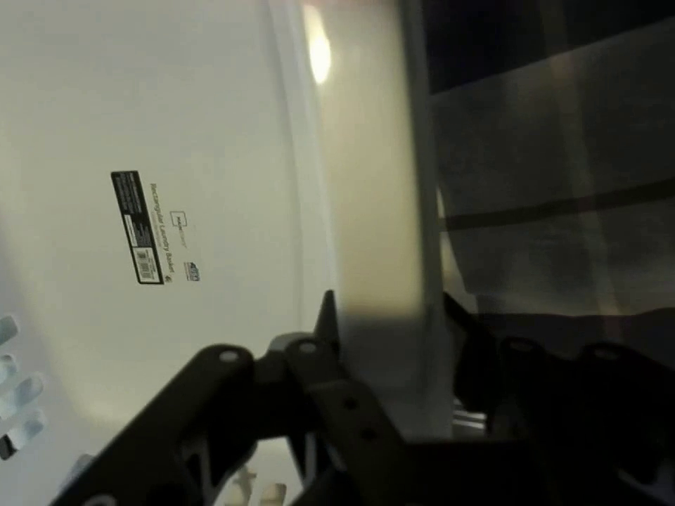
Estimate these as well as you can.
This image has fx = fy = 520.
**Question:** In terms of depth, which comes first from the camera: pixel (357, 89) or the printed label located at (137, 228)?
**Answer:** pixel (357, 89)

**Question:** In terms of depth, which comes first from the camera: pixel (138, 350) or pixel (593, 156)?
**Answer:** pixel (593, 156)

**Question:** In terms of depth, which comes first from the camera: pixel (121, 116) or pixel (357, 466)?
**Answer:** pixel (357, 466)

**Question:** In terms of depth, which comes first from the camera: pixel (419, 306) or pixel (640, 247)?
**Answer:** pixel (419, 306)

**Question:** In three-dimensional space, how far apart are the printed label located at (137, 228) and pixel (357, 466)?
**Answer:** approx. 0.396 m

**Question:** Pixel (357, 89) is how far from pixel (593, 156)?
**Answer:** approx. 0.204 m

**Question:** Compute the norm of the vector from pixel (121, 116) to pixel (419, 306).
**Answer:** approx. 0.340 m

